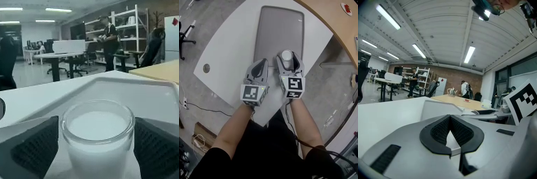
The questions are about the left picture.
Prompt: What's the depth of point x=176, y=19 in this frame (feet)? A rough figure will do.
Response: 7 ft

Prompt: So how far away from us is point x=174, y=3 in this picture (feet)? A rough figure will do.
Response: 8 ft

Prompt: Going by depth from the camera, is point x=57, y=30 the nearer one relative to point x=113, y=9? (yes/no)
Response: no

Prompt: What distance separates point x=20, y=20 from the camera (feet)? A rough figure will do.
Response: 16 ft

Prompt: How far is point x=37, y=9 from me, looking through this camera (feet)? A rough figure will do.
Response: 15 ft

